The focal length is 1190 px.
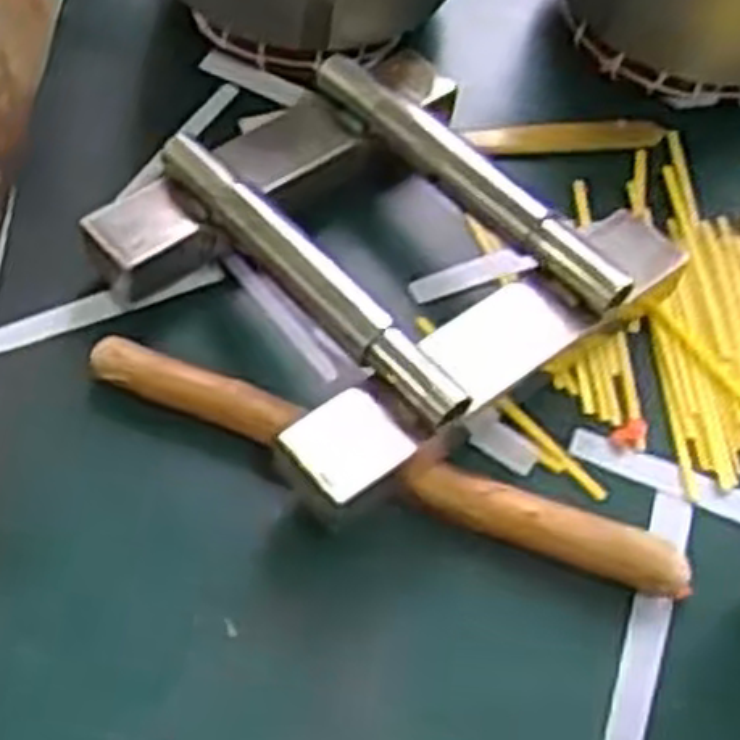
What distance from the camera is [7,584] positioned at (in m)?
0.468

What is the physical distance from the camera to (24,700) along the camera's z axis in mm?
443

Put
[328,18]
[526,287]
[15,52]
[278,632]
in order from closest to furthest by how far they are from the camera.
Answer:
[278,632] → [526,287] → [328,18] → [15,52]

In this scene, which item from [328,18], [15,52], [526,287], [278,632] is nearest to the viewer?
[278,632]

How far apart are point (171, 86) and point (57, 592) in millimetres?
279

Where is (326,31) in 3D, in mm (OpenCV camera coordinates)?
(-22, -165, 576)

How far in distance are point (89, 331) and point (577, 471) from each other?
21.7 cm

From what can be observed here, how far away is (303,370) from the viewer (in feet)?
1.757

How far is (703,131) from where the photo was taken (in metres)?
0.643

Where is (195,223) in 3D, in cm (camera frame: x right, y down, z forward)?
(-7.7, -6.5, 51.6)

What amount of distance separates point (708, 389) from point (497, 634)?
147mm

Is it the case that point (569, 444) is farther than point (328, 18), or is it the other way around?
point (328, 18)

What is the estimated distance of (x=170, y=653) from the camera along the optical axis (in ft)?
1.491

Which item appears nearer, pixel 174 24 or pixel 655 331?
pixel 655 331

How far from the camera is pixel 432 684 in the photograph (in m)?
0.459

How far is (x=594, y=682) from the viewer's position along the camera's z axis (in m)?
0.463

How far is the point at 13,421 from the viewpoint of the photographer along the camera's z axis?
49.9 cm

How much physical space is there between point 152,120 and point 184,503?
224mm

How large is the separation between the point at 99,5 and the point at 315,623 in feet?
1.197

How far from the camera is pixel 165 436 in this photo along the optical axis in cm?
49.7

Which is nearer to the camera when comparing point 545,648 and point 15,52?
point 545,648

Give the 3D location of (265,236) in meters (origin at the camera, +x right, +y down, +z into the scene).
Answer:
(-0.044, -0.056, 0.490)

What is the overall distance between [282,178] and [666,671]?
10.05 inches
